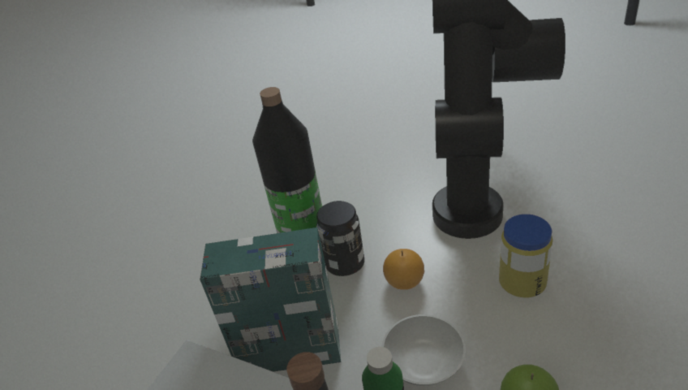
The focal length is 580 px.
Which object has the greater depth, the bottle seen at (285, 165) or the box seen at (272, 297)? The bottle
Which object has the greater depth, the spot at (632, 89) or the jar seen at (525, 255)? The spot at (632, 89)
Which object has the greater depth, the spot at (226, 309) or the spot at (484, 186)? The spot at (484, 186)
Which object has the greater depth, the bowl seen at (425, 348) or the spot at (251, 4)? The spot at (251, 4)
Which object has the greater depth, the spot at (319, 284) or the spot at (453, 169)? The spot at (453, 169)
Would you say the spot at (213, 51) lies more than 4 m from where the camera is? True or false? False
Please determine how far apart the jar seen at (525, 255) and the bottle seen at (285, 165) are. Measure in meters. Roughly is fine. ~0.38 m
